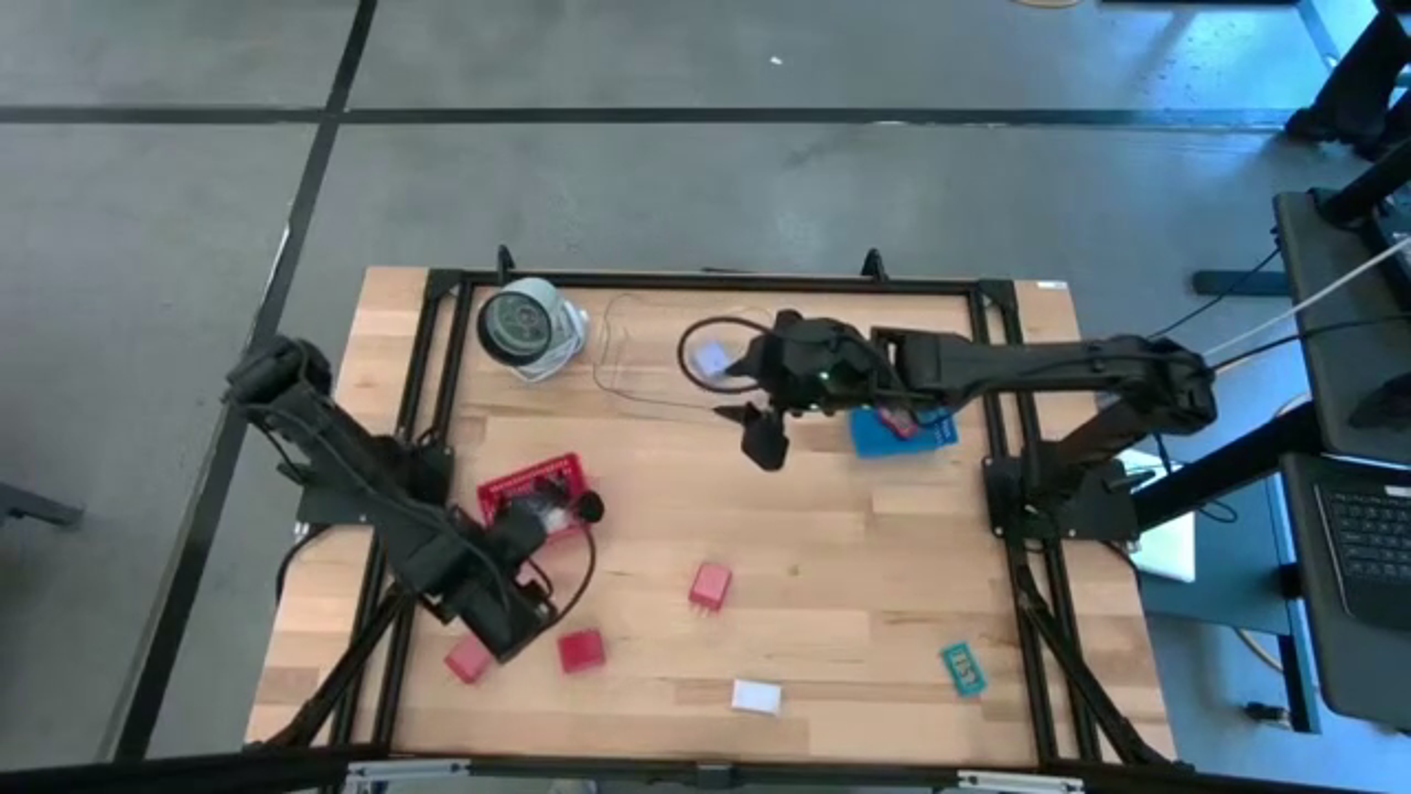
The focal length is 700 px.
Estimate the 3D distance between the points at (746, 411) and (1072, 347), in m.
0.330
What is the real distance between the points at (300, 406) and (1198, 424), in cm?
84.1
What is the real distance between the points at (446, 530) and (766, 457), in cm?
32.9
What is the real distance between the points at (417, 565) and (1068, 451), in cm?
74.5
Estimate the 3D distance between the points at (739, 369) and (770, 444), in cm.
13.3
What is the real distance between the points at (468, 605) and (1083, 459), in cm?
71.0
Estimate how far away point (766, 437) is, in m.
0.754
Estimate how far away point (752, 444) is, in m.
0.749
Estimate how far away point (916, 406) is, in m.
0.687
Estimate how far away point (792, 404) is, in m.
0.777
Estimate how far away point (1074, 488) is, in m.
0.894
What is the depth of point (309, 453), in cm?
63.0
